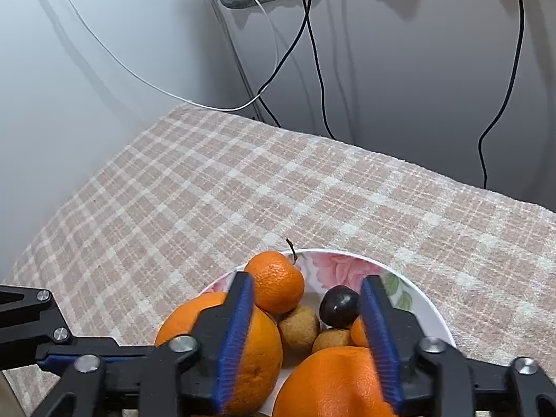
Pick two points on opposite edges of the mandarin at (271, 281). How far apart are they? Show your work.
Real size ≈ 3.8 cm
Opposite edges: (252, 258), (294, 308)
Size in pixels = √((294 - 252)² + (308 - 258)²) = 65 px
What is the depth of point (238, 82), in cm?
62.2
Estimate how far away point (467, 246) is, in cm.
21.4
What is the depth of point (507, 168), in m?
0.364
